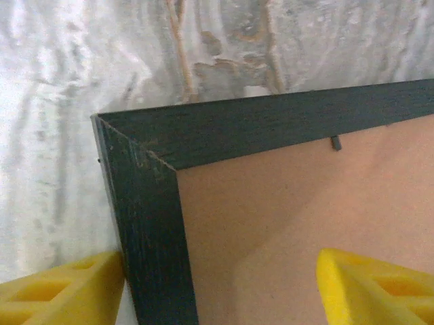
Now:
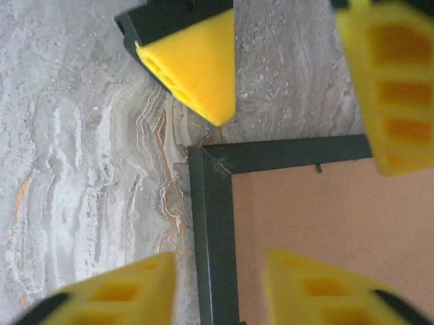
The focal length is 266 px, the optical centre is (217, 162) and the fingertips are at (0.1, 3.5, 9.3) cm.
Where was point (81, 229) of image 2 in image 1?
[27, 162]
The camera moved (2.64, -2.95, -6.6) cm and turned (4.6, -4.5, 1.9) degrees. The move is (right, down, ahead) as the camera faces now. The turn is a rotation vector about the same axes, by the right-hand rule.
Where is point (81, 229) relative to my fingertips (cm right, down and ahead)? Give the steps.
Match in image 1: (27, 162)
Lens distortion: small
With the camera's turn undone = (27, 162) rotated by (-4.6, 4.5, -1.9) degrees = (57, 189)
Shift in y = 189 - 229 = -40 px
Pixels from centre = 189 - 162 = 27 px
Depth = (focal length * move down - pixels from centre * move ahead) / shift = (266 * (-2.95) - 27 * (-6.6)) / (-40) = (-784.7 - (-178.2)) / (-40) = -606.5 / (-40) = 15.2 cm
Right of the camera = (x - centre x) * depth / focal length = (81 - 217) * 15.2 / 266 = -7.8 cm
Down from the camera = (y - centre y) * depth / focal length = (229 - 162) * 15.2 / 266 = 3.8 cm
From the fingertips = (right, down, depth) - fingertips = (-7.8, 3.8, 15.2) - (0.1, 3.5, 9.3) = (-7.9, 0.3, 5.9) cm
Between the fingers? no
